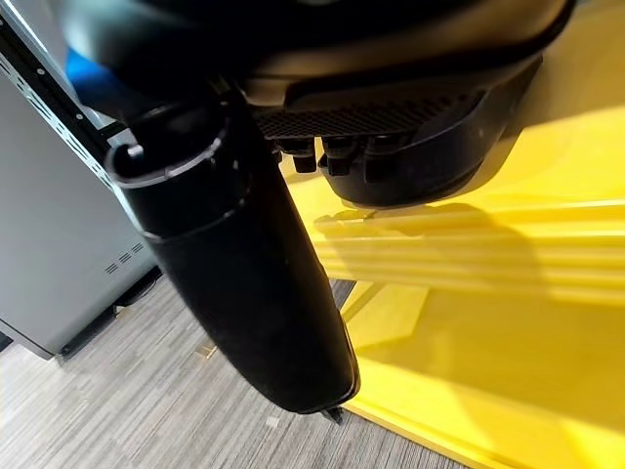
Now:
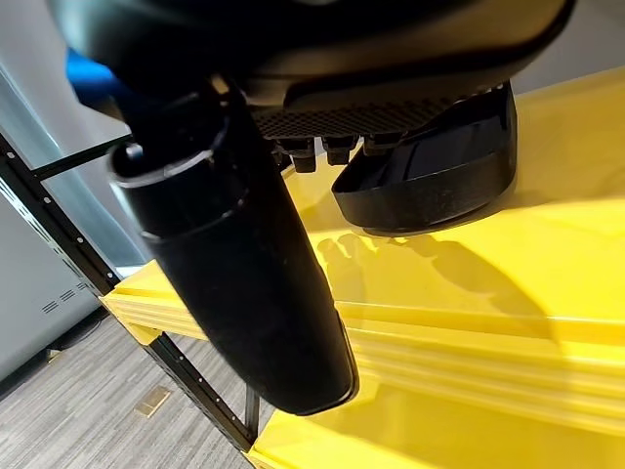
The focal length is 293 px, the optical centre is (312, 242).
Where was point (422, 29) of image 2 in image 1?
on the gripper
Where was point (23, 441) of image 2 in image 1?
[104, 381]
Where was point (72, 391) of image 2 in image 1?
[140, 339]
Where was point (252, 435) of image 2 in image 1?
hidden
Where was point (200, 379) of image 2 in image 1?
hidden
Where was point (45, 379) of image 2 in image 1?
[115, 330]
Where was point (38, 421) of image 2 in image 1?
[114, 364]
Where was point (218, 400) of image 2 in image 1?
hidden
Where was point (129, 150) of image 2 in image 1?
on the gripper
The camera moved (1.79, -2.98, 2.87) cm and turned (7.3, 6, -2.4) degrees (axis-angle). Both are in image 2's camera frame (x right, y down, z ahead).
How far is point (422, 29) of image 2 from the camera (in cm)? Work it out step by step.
In image 1: it moves with the camera, so can't triangulate
Depth by eye ≈ 4.2 cm
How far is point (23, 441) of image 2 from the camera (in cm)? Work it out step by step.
In image 1: (104, 381)
Lens distortion: too large to triangulate
Depth by eye ≈ 108.5 cm
